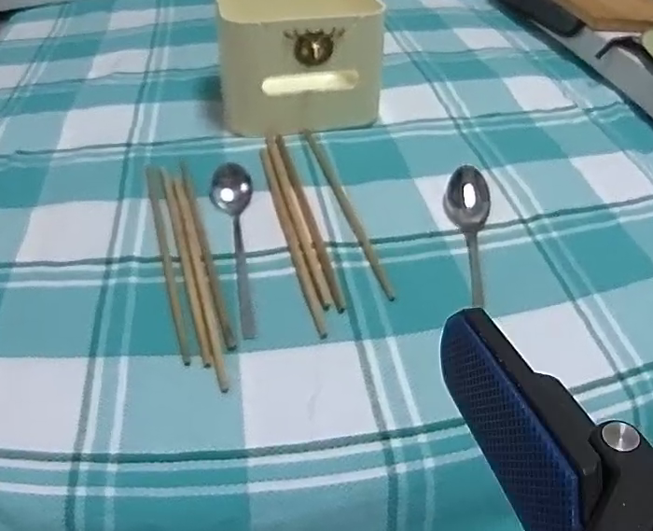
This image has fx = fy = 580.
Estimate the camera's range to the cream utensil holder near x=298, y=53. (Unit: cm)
50.5 cm
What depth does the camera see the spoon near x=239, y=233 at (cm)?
45.2 cm
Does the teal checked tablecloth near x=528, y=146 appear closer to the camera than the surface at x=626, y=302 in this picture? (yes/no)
No
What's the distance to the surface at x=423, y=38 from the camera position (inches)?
30.0 in
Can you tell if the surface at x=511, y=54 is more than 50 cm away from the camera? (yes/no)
Yes
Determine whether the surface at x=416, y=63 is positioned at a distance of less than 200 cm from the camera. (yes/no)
Yes
